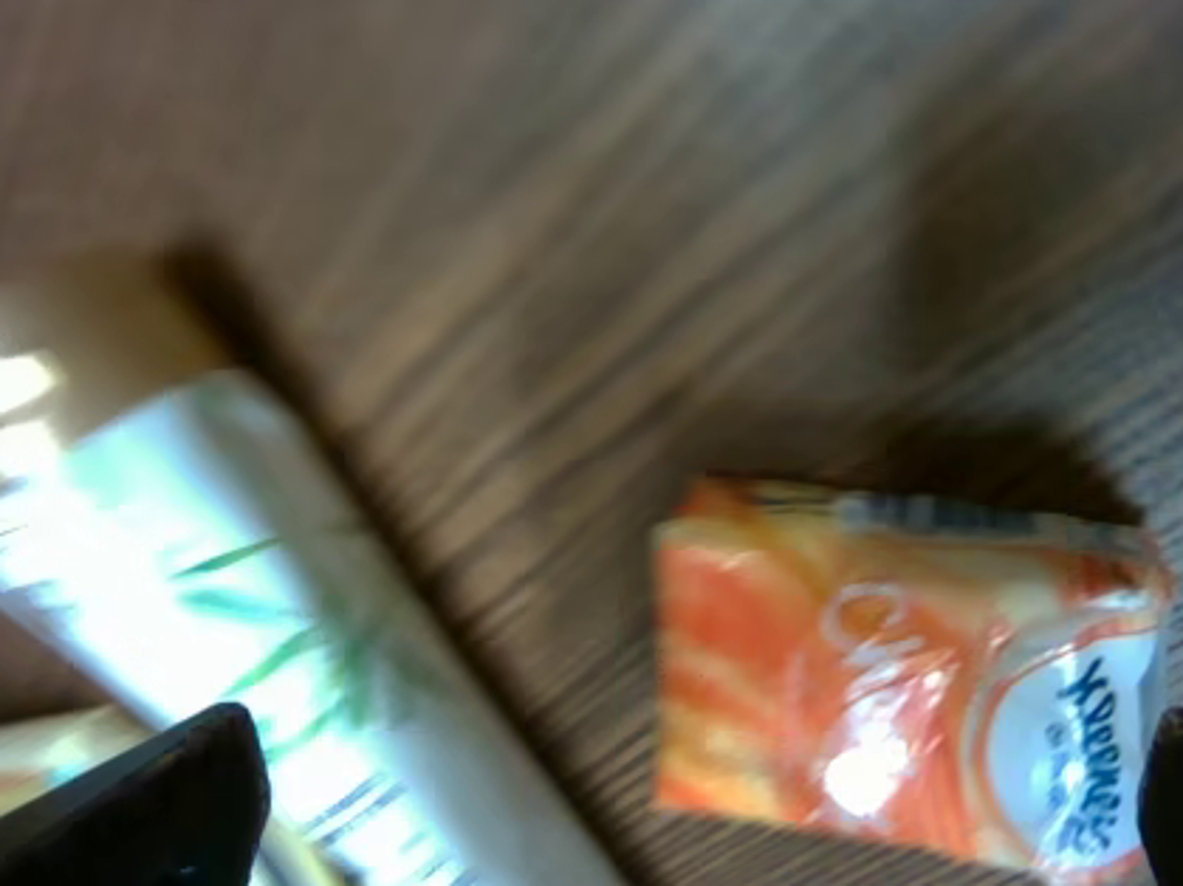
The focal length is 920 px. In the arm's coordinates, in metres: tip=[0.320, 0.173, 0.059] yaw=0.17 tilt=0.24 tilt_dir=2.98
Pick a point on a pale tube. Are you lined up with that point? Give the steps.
Pale tube: pixel (283, 624)
Spot straight below the gripper: (763, 565)
Offset right in the image ≈ -0.076 m
Offset up in the image ≈ -0.015 m
Image right, in the arm's axes = (cos(yaw), sin(yaw)) = (cos(0.17), sin(0.17)) = (0.986, 0.169)
Image up, in the arm's axes = (-sin(yaw), cos(yaw)) = (-0.169, 0.986)
Move = offset right × image right + offset up × image up = -0.076 × (0.986, 0.169) + (-0.015) × (-0.169, 0.986) = (-0.072, -0.028) m
Target = tip + move = (0.320, 0.173) + (-0.072, -0.028) = (0.248, 0.145) m
Distance to move = √((-0.072)² + (-0.028)²) = 0.077 m
Lined up (within 0.02 m)? 0.077 ≥ 0.02, so no
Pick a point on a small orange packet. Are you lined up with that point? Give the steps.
Small orange packet: pixel (904, 681)
Spot straight below the gripper: (763, 565)
Offset right in the image ≈ 0.022 m
Offset up in the image ≈ -0.015 m
Image right, in the arm's axes = (cos(yaw), sin(yaw)) = (cos(0.17), sin(0.17)) = (0.986, 0.169)
Image up, in the arm's axes = (-sin(yaw), cos(yaw)) = (-0.169, 0.986)
Move = offset right × image right + offset up × image up = 0.022 × (0.986, 0.169) + (-0.015) × (-0.169, 0.986) = (0.024, -0.011) m
Target = tip + move = (0.320, 0.173) + (0.024, -0.011) = (0.344, 0.162) m
Distance to move = √(0.024² + (-0.011)²) = 0.026 m
Lined up (within 0.02 m)? 0.026 ≥ 0.02, so no
